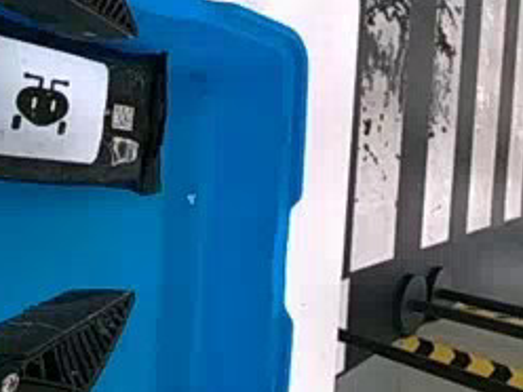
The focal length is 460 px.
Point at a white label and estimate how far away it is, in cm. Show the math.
Pixel: (36, 87)
Opposite edges: (25, 156), (44, 50)
Size in pixels = √((44 - 25)² + (156 - 50)²) = 108 px
Real size ≈ 5.3 cm
Depth = focal length × real size / size in pixels = 460 × 5.3 / 108 = 22.6 cm
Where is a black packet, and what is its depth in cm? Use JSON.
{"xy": [127, 167], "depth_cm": 27.2}
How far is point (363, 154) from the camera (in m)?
1.988
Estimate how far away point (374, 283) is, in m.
2.156
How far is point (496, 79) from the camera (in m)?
3.396
